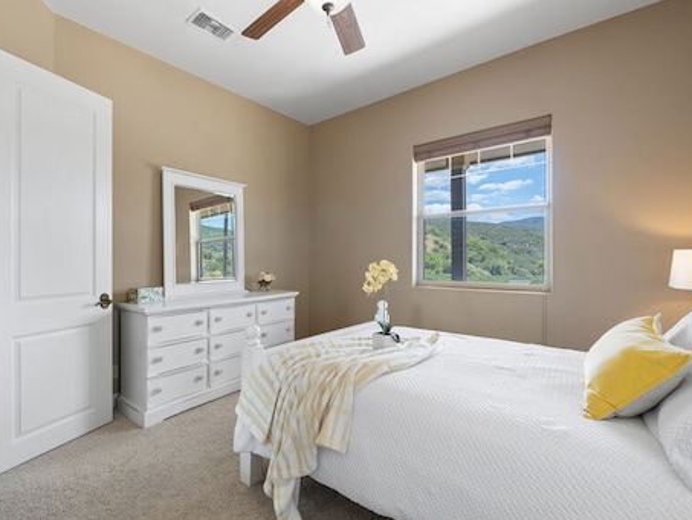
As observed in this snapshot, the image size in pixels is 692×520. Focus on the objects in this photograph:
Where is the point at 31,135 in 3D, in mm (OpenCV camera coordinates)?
(-1927, -762, 1881)

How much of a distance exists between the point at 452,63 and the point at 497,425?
10.4 feet

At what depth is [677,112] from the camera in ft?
8.94

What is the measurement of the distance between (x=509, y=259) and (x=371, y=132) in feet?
6.43

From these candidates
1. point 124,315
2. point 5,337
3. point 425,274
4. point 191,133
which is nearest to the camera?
point 5,337

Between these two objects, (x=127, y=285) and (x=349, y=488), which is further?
(x=127, y=285)

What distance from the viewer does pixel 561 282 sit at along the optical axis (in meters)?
3.12

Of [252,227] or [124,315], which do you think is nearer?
[124,315]

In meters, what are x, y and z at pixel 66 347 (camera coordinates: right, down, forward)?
(-1.84, 0.58, 2.09)

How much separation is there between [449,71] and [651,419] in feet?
10.3

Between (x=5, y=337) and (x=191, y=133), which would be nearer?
(x=5, y=337)

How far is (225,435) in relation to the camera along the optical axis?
237 cm

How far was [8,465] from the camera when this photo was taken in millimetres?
1776

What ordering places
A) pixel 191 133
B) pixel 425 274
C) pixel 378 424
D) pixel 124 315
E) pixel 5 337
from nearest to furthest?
pixel 378 424 → pixel 5 337 → pixel 124 315 → pixel 191 133 → pixel 425 274

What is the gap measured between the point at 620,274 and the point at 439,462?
236cm

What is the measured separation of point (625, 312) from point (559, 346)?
491mm

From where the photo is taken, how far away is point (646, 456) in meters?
1.16

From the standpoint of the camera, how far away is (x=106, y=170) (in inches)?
92.3

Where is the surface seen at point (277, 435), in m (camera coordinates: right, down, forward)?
(-0.33, 0.81, 1.63)

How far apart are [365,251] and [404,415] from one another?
2767 mm

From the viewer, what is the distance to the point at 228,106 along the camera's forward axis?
3.58 meters

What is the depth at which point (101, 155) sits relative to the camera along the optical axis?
90.9 inches

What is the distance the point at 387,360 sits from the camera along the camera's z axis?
174 cm
